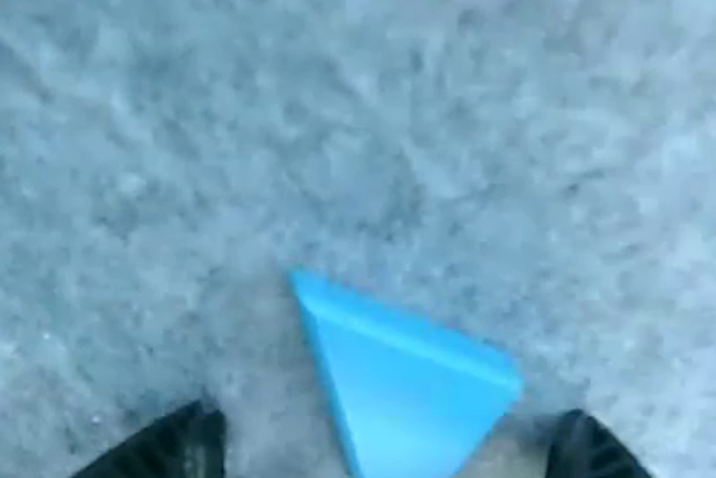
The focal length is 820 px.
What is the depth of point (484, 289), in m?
0.10
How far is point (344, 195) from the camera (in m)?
0.10
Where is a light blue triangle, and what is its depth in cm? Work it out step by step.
Location: (411, 389)
Edge pixels: (333, 413), (509, 354)
Size in pixels = √((509 - 333)² + (413 - 354)²) = 186 px
Physical size ≈ 2.5 cm
Depth = focal length · physical size / size in pixels = 820 · 2.5 / 186 = 11.0 cm
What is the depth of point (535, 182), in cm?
9.4
